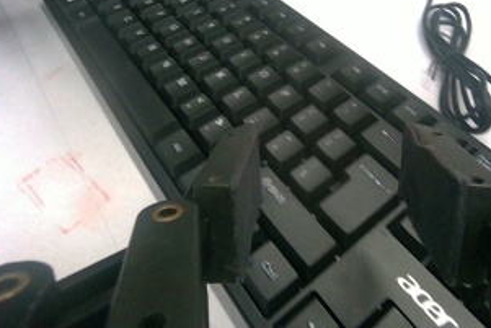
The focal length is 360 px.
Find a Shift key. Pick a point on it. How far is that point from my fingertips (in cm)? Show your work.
Where the fingertips would meet: at (327, 158), depth ≈ 11.2 cm
Shift key: at (300, 237), depth ≈ 13.5 cm
Ahead = object depth - fingertip depth = 13.5 - 11.2 = 2.3 cm
Right of the fingertips ≈ -0.8 cm
Down from the fingertips ≈ 3.2 cm
Straight-line distance = √(ahead² + right² + down²) = √(2.3² + (-0.8)² + 3.2²) = 4.0 cm
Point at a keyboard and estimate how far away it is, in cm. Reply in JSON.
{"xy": [207, 61], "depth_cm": 19.9}
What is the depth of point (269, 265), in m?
0.129
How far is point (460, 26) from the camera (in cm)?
23.7
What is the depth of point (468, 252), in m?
0.074
